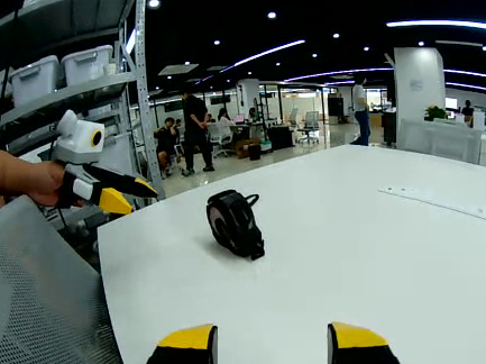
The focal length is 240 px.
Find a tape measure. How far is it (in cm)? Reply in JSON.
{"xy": [235, 224], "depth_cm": 31.7}
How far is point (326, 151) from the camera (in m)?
1.03
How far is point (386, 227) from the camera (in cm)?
36.6
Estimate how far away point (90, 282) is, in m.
0.28
